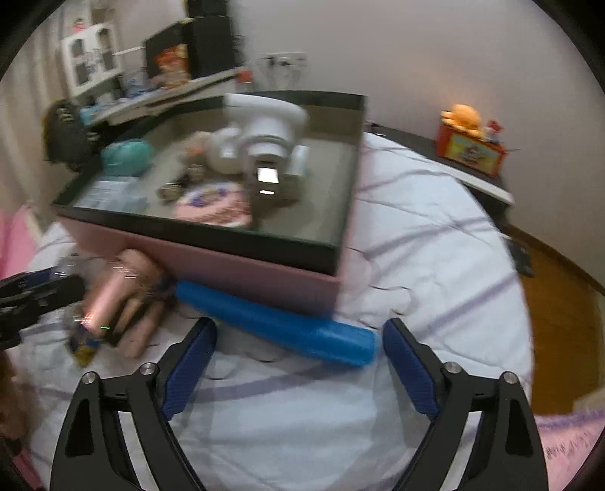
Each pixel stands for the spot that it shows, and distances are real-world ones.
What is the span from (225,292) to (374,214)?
0.116m

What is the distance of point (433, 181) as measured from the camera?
18.8cm

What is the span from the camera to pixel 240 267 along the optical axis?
9.3cm

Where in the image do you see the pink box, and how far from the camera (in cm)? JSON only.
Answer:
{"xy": [264, 272], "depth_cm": 8.9}

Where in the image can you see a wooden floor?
(559, 321)

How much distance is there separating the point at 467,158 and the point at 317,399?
1.161m

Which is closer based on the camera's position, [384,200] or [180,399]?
[180,399]

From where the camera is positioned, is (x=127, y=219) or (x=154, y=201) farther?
(x=154, y=201)

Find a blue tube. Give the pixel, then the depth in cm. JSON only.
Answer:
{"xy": [275, 324], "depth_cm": 9.9}

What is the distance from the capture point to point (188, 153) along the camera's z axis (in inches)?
7.69

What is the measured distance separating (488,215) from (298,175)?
108.6cm

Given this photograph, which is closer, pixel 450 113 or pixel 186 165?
pixel 186 165

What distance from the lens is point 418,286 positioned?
12.5cm

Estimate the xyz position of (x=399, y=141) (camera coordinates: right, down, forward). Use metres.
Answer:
(0.473, -0.551, 0.920)

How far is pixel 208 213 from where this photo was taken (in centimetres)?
12.9

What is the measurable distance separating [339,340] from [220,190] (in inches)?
4.64

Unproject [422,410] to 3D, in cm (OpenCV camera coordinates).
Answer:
(4.4, 5.4, 6.1)

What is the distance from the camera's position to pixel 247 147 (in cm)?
12.5

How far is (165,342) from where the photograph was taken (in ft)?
0.368

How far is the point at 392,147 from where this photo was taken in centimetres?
23.4
